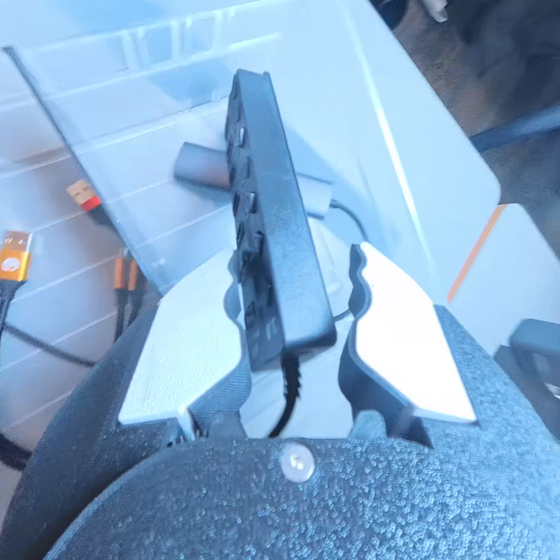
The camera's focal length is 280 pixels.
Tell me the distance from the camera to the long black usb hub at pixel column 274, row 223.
Approx. 12.1 cm
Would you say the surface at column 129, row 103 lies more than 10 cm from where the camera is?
Yep
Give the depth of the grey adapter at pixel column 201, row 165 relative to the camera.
Approx. 19.4 cm
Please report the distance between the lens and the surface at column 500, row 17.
Approx. 118.6 cm
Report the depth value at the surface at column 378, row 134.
Approx. 25.7 cm
